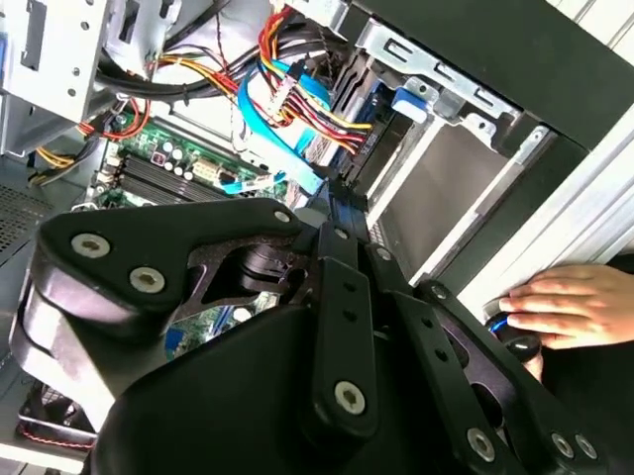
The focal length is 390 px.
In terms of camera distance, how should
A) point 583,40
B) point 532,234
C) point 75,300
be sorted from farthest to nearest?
point 532,234 → point 583,40 → point 75,300

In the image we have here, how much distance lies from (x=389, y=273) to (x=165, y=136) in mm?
286

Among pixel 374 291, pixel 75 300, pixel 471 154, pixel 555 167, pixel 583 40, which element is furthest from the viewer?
pixel 471 154

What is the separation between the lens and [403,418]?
7.5cm

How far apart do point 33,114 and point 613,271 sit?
1.673 ft

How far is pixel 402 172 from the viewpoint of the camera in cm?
21.1

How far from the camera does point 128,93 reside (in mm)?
254

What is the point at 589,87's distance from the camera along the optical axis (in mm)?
170

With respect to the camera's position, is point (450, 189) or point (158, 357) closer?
point (158, 357)

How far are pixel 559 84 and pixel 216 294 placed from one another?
16.9cm

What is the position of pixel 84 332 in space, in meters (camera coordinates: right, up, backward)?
(-0.039, -0.017, -0.066)

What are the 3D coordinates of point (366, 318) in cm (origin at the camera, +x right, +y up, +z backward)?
(1.1, -1.8, -8.5)

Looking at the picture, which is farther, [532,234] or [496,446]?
[532,234]

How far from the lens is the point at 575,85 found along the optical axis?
0.555ft

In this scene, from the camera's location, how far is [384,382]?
81 mm

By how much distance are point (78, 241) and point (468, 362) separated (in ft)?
0.32

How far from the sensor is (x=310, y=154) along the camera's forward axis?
272mm

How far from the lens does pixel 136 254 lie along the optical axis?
0.07 m

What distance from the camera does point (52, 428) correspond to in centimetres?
32.7

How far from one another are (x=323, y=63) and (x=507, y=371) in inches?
10.43

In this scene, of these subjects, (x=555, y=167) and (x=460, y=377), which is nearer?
(x=460, y=377)

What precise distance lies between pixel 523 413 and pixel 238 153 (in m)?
0.31

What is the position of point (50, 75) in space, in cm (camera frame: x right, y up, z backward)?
(-11.9, 7.2, -17.4)
